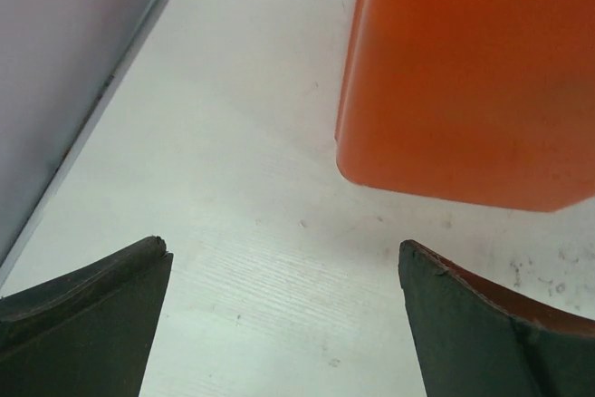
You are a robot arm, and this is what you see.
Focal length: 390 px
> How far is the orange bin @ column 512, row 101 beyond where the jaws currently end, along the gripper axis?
About 102 millimetres
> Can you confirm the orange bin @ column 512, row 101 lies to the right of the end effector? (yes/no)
Yes
